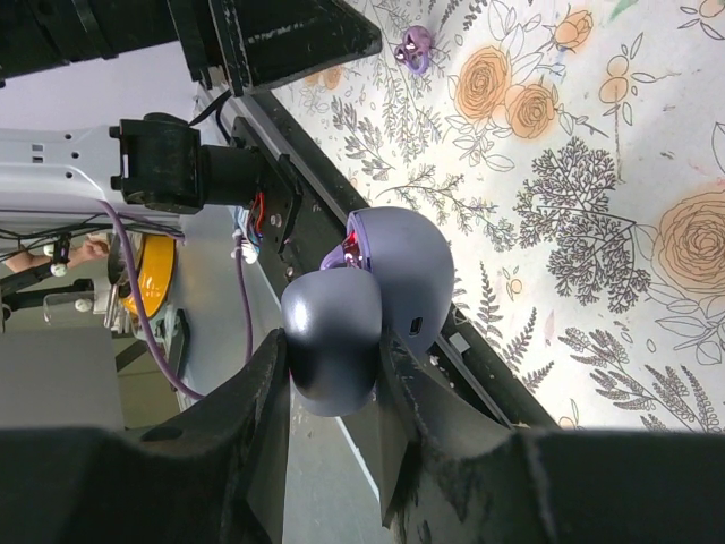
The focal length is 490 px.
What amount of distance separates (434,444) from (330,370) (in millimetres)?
63

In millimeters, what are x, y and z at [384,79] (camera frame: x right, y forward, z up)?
(16, 357, 139)

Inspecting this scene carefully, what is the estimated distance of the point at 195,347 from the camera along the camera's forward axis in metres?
0.79

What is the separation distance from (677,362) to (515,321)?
0.260 ft

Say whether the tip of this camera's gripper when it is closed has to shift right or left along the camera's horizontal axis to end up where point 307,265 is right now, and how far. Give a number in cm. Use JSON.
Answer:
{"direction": "left", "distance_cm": 4.3}

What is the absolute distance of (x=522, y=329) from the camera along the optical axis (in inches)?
10.32

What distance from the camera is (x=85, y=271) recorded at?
1311 mm

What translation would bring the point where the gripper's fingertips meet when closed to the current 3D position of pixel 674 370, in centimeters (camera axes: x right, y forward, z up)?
(13.4, 5.3, -1.9)

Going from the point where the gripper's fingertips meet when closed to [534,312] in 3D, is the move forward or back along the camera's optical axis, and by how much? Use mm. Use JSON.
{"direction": "forward", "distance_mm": 107}

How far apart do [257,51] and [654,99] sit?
0.18 metres

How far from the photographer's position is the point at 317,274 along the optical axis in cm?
12.4

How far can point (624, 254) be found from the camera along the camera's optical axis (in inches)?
8.58

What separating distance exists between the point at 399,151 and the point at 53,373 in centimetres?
260.1

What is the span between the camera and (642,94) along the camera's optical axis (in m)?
0.21

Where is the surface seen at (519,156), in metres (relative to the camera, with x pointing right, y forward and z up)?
(0.082, 0.263, 0.060)

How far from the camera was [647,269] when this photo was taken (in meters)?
0.21

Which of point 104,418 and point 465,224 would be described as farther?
point 104,418

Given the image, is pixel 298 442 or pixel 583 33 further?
pixel 298 442

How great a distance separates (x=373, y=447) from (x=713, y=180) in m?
0.28

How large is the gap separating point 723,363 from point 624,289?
0.148ft

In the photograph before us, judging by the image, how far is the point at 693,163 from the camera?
0.641 feet

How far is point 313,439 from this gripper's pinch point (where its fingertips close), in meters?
0.33

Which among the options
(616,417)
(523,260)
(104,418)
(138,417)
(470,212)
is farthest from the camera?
(138,417)

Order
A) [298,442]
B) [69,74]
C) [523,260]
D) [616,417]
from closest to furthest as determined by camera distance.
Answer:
[616,417]
[523,260]
[298,442]
[69,74]

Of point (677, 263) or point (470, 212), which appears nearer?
point (677, 263)

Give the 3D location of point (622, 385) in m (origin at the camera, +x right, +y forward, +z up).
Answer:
(0.114, 0.219, -0.050)

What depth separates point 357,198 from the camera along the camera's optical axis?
39.4cm
